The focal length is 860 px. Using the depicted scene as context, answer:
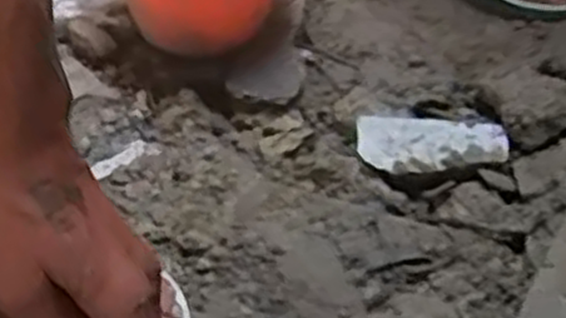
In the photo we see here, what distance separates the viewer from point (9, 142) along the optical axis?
0.36 m

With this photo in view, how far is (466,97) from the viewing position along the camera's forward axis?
0.94m

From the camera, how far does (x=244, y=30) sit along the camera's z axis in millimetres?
917

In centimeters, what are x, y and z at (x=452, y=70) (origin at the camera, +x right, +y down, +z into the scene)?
(17.6, -9.5, 95.0)

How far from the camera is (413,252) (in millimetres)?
782

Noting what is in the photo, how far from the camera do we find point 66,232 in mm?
359

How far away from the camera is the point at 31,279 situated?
35.7 centimetres

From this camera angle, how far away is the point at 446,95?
93.6 centimetres

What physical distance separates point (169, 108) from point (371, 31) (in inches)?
9.66

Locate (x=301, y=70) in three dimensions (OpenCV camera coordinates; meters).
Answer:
(0.018, -0.096, 0.944)

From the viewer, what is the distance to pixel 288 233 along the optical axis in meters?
0.78

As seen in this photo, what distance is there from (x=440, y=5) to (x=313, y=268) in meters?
0.41

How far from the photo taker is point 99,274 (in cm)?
36.3

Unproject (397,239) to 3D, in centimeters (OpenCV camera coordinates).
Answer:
(9.7, 6.9, 79.0)

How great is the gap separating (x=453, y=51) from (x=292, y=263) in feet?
1.16
